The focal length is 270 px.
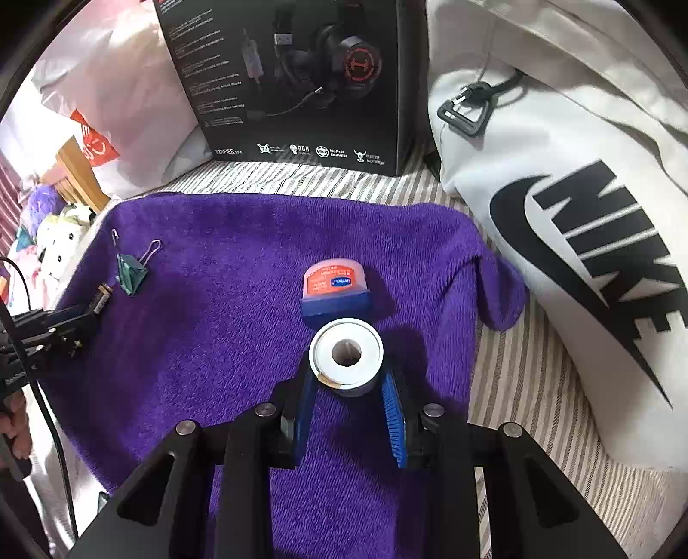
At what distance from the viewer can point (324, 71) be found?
137 mm

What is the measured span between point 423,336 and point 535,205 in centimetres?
8.9

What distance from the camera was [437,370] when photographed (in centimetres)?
10.3

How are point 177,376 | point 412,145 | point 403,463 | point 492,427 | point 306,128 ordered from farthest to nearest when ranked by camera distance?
point 412,145 → point 306,128 → point 177,376 → point 492,427 → point 403,463

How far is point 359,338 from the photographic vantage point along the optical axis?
0.107m

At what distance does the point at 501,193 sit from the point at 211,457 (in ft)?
0.567

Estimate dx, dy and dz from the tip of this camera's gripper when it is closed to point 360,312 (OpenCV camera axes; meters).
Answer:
(0.005, -0.027, 0.001)

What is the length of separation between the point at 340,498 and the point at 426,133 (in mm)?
290

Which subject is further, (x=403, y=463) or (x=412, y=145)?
(x=412, y=145)

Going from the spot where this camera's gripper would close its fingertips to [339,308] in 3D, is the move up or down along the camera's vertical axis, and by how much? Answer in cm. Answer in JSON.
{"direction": "up", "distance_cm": 2.9}

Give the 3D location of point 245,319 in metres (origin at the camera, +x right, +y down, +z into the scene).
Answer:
(-0.062, 0.016, 0.148)

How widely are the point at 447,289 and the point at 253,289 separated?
0.113m

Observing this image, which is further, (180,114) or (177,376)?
(180,114)

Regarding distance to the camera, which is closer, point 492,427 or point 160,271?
point 492,427

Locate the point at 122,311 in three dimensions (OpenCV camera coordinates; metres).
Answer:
(-0.191, 0.016, 0.161)

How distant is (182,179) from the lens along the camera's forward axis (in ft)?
0.825

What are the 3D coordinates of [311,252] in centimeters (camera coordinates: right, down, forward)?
(-2.3, -2.4, 15.9)

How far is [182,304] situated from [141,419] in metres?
0.088

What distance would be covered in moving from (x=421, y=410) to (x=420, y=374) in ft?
0.155

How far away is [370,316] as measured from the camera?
0.140m

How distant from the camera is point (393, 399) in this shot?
84 millimetres

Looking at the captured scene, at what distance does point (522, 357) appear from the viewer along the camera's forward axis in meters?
0.127

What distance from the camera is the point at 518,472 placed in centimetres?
4.6

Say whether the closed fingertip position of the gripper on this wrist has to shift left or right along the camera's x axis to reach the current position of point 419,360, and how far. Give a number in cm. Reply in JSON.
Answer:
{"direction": "right", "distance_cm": 3.4}

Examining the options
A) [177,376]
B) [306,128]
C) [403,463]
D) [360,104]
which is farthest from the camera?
[306,128]

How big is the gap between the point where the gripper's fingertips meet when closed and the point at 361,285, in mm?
41

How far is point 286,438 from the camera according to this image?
0.070 meters
